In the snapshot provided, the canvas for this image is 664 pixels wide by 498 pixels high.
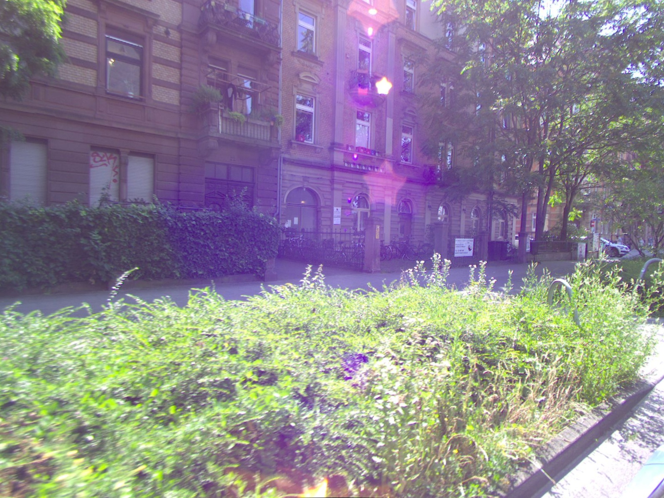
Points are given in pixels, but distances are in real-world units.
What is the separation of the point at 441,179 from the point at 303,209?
859 cm

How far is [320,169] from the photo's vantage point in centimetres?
1929

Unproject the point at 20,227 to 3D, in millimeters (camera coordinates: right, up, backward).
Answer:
(-5570, 369, -7494)

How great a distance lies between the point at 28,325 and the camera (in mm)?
5662

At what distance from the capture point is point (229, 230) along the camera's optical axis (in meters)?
9.95

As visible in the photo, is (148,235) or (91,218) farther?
(148,235)

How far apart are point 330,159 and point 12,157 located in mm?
12003

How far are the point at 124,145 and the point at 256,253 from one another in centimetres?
704

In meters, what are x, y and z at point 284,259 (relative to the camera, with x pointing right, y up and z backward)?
(-1.90, -0.41, -16.84)

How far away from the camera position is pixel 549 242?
22.3m

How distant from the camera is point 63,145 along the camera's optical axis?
12862 millimetres

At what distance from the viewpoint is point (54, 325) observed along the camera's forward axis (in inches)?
225

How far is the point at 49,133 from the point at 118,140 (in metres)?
1.90

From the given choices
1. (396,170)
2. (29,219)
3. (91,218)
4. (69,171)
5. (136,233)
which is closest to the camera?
(29,219)

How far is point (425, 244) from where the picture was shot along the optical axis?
19938 mm

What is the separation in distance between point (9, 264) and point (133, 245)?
202 centimetres

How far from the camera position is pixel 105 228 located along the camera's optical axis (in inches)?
325

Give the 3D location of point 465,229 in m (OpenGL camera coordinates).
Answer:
(8.89, 1.25, -27.10)

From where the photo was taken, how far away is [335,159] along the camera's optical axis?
19.6 m

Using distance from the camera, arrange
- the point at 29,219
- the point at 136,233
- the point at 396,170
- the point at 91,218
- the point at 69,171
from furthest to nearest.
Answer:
the point at 396,170 → the point at 69,171 → the point at 136,233 → the point at 91,218 → the point at 29,219

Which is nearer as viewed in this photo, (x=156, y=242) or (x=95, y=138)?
(x=156, y=242)

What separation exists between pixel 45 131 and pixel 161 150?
132 inches
